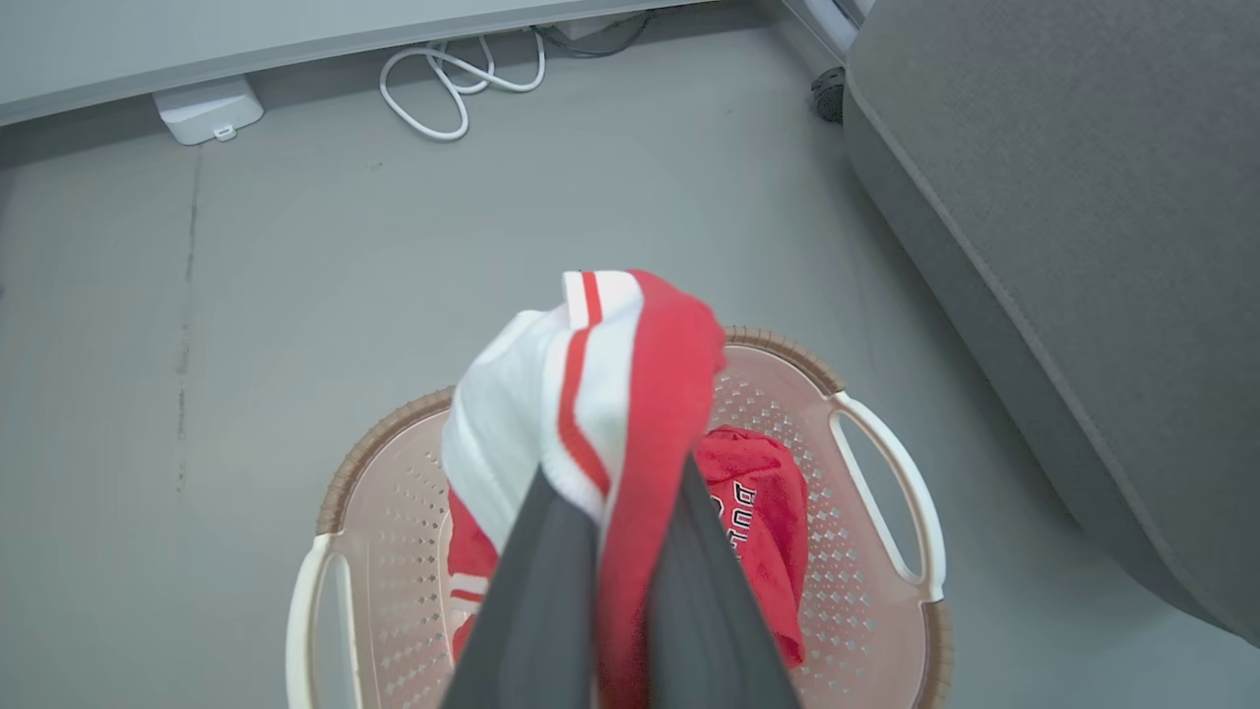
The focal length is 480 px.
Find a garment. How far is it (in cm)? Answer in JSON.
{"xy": [759, 490], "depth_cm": 28.3}
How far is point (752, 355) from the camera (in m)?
0.294
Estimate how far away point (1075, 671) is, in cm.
36.4
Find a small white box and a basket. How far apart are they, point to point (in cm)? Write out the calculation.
Small white box: at (208, 109), depth ≈ 48.0 cm
Basket: at (872, 607), depth ≈ 26.5 cm
Difference across the image ≈ 69.9 cm
Depth difference = 48.0 - 26.5 = 21.5 cm
Straight-line distance = √(difference across the image² + depth difference²) = √(69.9² + 21.5²) = 73.1 cm
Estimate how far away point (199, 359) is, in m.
0.402
